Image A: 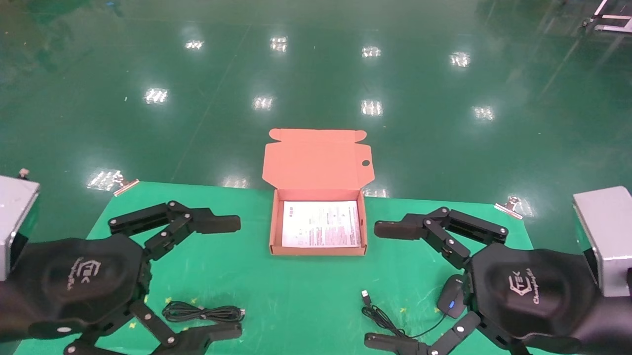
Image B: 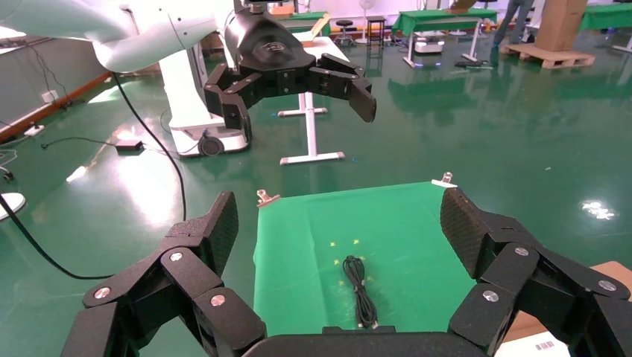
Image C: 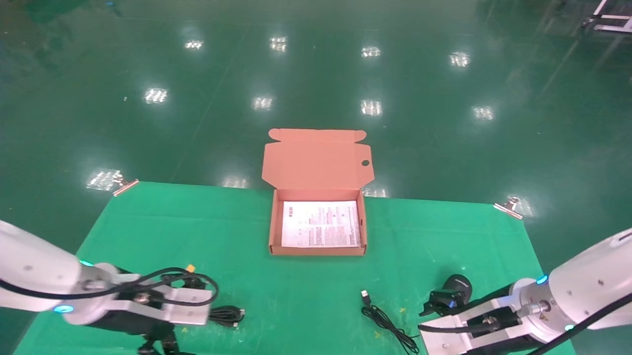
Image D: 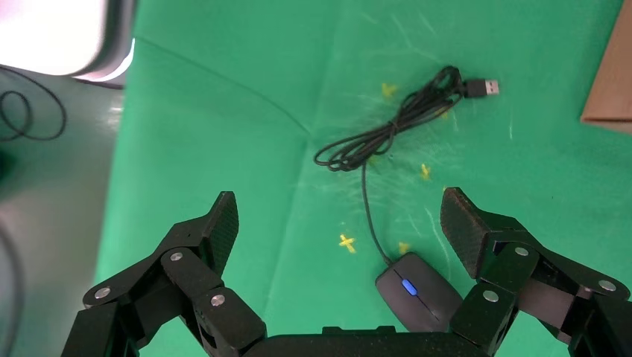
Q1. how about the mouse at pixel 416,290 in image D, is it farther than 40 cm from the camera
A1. No.

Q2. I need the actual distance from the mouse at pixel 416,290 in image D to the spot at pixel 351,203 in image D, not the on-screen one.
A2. 10.5 cm.

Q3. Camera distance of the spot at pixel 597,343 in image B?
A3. 7.9 cm.

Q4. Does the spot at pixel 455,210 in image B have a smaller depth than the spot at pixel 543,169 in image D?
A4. Yes.

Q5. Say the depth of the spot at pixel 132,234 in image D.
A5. 28.7 cm.

